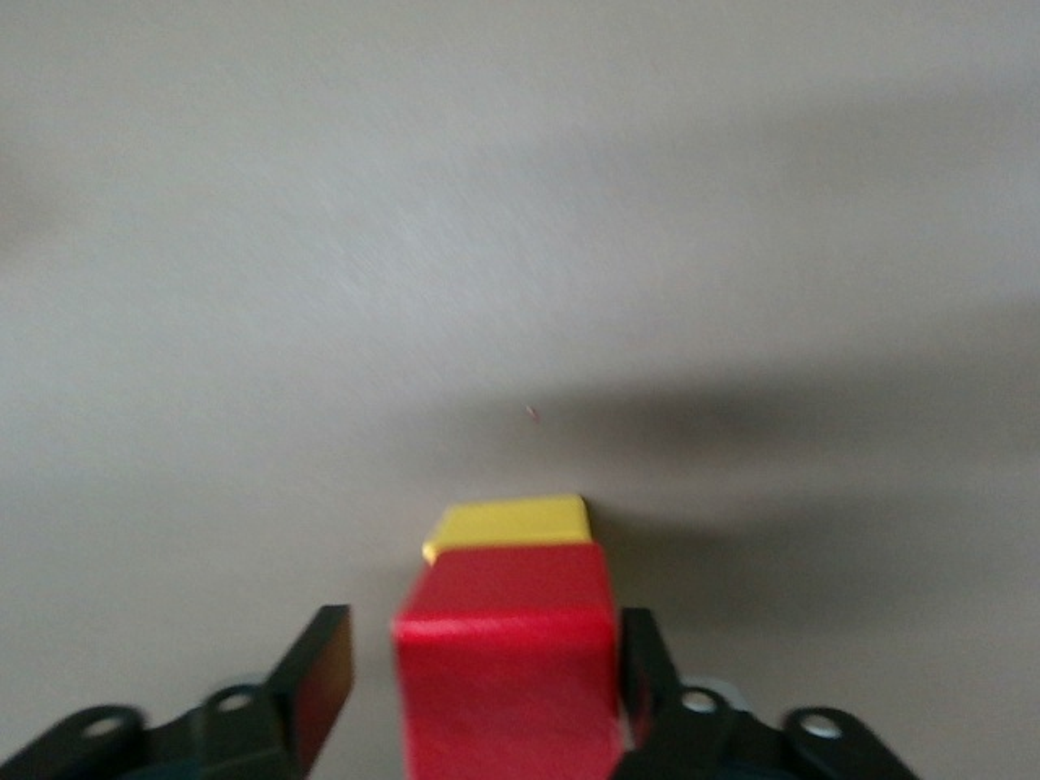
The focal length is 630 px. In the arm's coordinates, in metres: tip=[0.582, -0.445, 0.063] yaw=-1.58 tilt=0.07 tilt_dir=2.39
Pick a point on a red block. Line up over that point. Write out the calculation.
Red block: pixel (504, 629)
Spot straight below the gripper: (485, 635)
Error right in the image ≈ 0.007 m
Error up in the image ≈ 0.014 m
Image right, in the arm's axes = (cos(yaw), sin(yaw)) = (cos(-1.58), sin(-1.58)) = (-0.009, -1.000)
Image up, in the arm's axes = (-sin(yaw), cos(yaw)) = (1.000, -0.009)
Move = error right × image right + error up × image up = 0.007 × (-0.009, -1.000) + 0.014 × (1.000, -0.009) = (0.014, -0.007) m
Goal = tip + move = (0.582, -0.445) + (0.014, -0.007) = (0.596, -0.452) m
Length of the move = √(0.014² + (-0.007)²) = 0.016 m
Lined up before the move (within 0.02 m)? 0.016 < 0.02, so yes
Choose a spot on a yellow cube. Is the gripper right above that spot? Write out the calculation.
Yellow cube: pixel (550, 519)
Spot straight below the gripper: (485, 635)
Error right in the image ≈ 0.017 m
Error up in the image ≈ 0.016 m
Image right, in the arm's axes = (cos(yaw), sin(yaw)) = (cos(-1.58), sin(-1.58)) = (-0.009, -1.000)
Image up, in the arm's axes = (-sin(yaw), cos(yaw)) = (1.000, -0.009)
Move = error right × image right + error up × image up = 0.017 × (-0.009, -1.000) + 0.016 × (1.000, -0.009) = (0.016, -0.017) m
Goal = tip + move = (0.582, -0.445) + (0.016, -0.017) = (0.598, -0.462) m
Length of the move = √(0.016² + (-0.017)²) = 0.023 m
Lined up (within 0.02 m)? 0.023 ≥ 0.02, so no
